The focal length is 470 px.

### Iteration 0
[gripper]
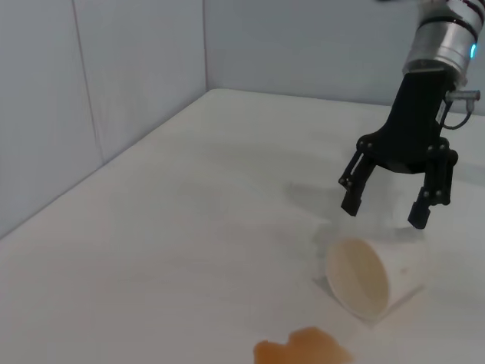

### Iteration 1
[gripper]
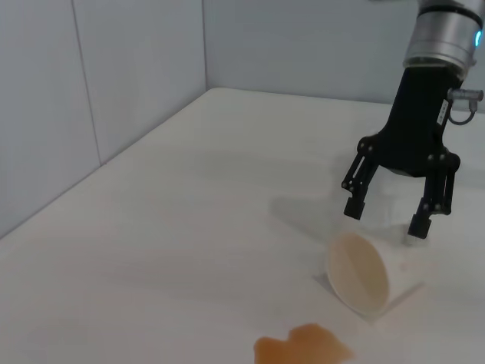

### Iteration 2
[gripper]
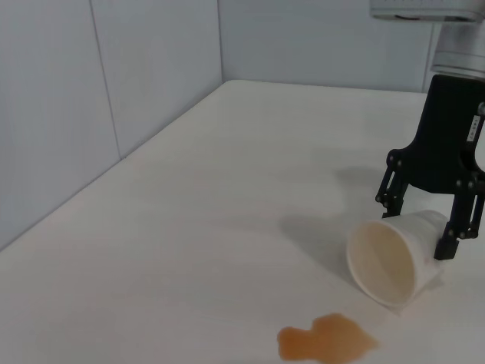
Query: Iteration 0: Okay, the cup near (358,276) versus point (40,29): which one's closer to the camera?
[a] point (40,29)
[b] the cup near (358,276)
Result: [b]

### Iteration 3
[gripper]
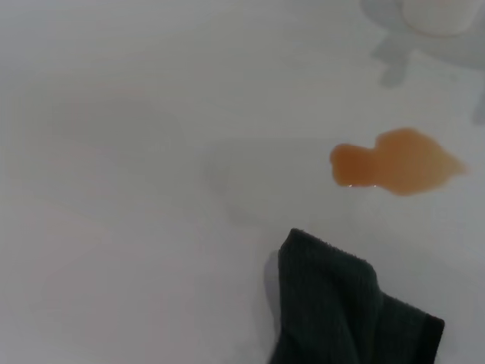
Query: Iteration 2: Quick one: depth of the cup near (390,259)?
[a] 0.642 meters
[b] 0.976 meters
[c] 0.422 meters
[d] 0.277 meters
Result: [c]
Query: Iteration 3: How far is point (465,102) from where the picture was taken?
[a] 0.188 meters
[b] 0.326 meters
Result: [b]
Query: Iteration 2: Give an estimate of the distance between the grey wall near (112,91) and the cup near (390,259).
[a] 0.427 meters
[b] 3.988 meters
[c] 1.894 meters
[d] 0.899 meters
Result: [a]
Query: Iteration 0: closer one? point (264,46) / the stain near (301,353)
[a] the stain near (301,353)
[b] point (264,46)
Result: [a]
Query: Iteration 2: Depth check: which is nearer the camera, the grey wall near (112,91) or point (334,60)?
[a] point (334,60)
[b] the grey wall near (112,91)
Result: [b]
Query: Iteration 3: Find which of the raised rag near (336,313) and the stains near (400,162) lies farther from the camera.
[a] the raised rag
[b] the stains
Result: [b]
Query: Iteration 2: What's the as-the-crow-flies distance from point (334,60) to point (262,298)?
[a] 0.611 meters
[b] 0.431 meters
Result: [a]
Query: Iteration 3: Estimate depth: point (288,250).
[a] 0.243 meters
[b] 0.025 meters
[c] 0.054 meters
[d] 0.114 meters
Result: [a]
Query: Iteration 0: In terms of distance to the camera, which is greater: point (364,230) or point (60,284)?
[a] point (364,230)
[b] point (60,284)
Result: [a]
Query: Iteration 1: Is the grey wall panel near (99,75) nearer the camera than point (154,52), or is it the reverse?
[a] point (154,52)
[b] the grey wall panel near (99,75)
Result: [b]
